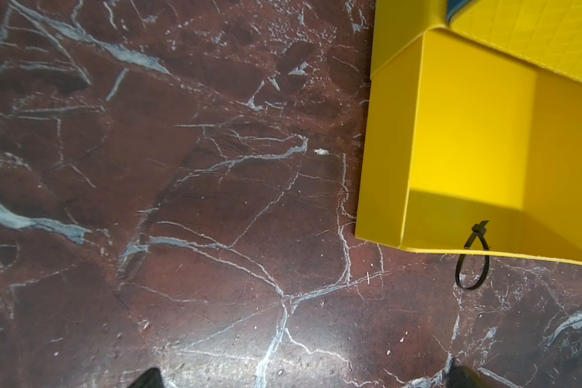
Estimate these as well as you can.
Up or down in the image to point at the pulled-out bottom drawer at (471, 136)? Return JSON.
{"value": "up"}
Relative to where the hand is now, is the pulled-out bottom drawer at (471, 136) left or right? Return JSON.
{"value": "right"}
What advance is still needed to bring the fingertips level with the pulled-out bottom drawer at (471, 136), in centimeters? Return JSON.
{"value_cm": 20.1}
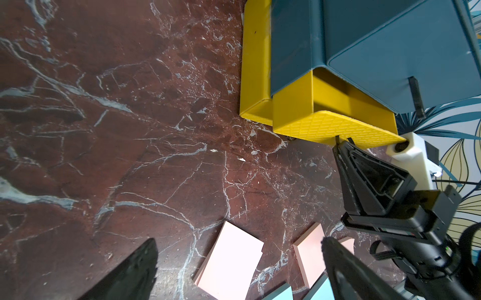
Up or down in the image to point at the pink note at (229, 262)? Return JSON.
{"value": "down"}
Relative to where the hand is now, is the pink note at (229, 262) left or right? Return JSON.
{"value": "left"}
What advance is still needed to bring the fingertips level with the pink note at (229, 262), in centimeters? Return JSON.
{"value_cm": 7.8}
